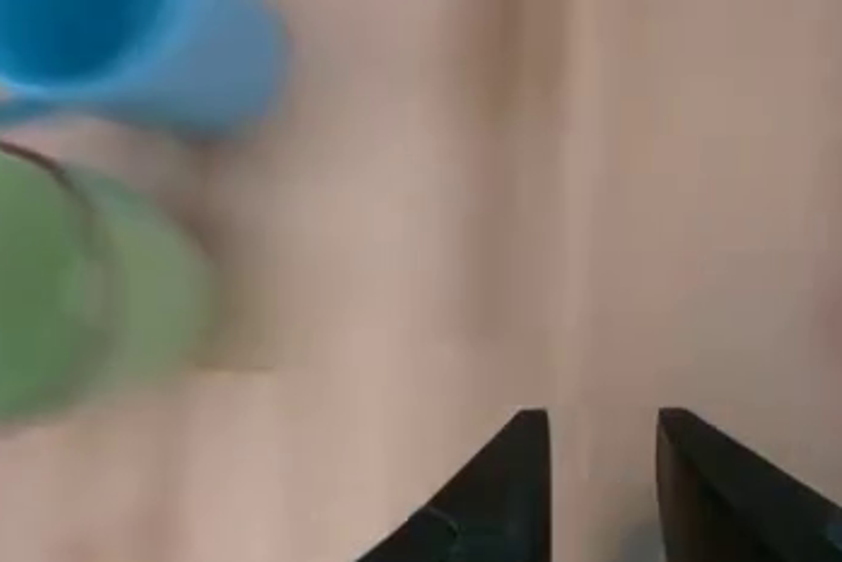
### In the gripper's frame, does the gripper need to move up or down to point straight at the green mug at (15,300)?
It's down in the gripper's frame.

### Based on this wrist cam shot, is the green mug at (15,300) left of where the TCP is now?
Yep.

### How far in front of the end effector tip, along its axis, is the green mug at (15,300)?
Around 15.4 cm to go.

